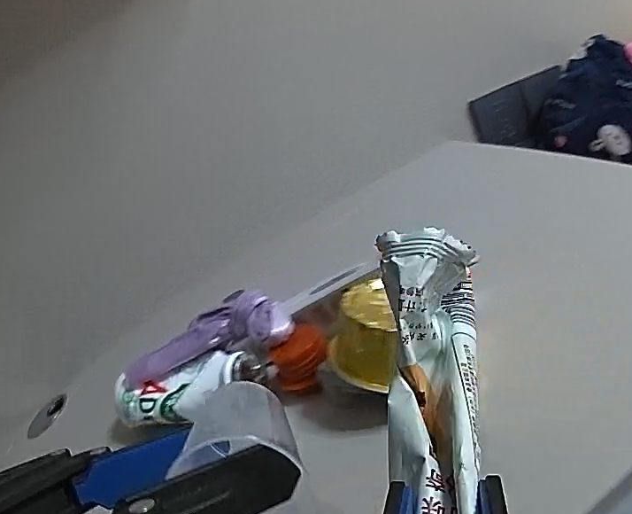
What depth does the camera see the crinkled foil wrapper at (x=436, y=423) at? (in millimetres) 125 mm
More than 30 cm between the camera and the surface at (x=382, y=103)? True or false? true
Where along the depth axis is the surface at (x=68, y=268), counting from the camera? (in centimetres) 56.2 cm
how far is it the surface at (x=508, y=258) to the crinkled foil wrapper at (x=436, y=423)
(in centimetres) 27.4 cm
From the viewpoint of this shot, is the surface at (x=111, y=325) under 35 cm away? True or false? false
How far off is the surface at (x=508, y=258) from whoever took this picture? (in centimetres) 37.3 cm
